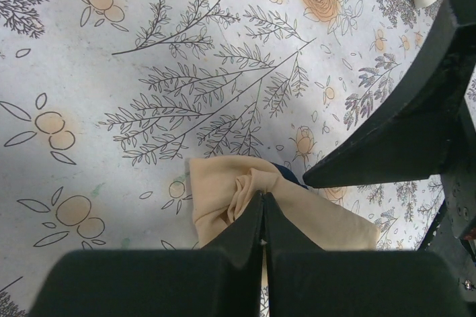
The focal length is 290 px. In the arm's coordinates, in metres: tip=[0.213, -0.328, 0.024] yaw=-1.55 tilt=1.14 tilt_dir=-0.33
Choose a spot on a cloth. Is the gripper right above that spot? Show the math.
Cloth: at (228, 177)
Spot straight below the gripper: (245, 197)
Error right in the image ≈ -0.017 m
Error up in the image ≈ 0.009 m
Image right, in the arm's axes = (cos(yaw), sin(yaw)) = (cos(-1.55), sin(-1.55)) = (0.021, -1.000)
Image up, in the arm's axes = (-sin(yaw), cos(yaw)) = (1.000, 0.021)
Move = error right × image right + error up × image up = -0.017 × (0.021, -1.000) + 0.009 × (1.000, 0.021) = (0.009, 0.017) m
New position = tip + move = (0.213, -0.328) + (0.009, 0.017) = (0.222, -0.311) m
Distance to move = √(0.009² + 0.017²) = 0.019 m
Lined up (within 0.02 m)? 0.019 < 0.02, so yes
